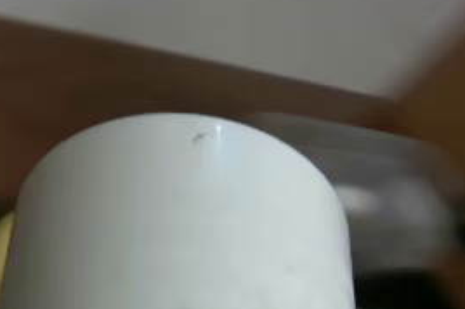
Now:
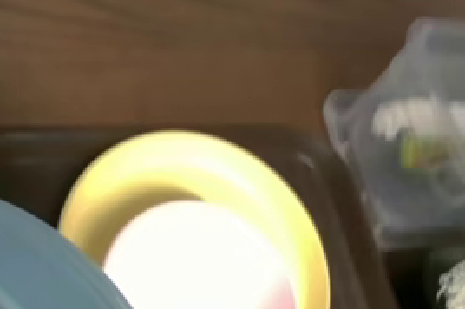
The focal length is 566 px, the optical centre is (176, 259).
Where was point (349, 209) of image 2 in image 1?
hidden
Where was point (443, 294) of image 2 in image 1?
out of view
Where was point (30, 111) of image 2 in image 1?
out of view
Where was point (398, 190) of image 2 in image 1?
hidden
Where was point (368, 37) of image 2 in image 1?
hidden
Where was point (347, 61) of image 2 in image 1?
hidden
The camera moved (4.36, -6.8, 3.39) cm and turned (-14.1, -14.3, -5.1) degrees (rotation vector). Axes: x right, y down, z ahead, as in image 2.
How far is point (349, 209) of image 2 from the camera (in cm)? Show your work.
Match in image 1: hidden, so can't triangulate
Estimated depth ≈ 43.9 cm
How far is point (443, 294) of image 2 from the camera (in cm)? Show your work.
Match in image 1: out of view, so can't triangulate
Estimated depth ≈ 45.2 cm
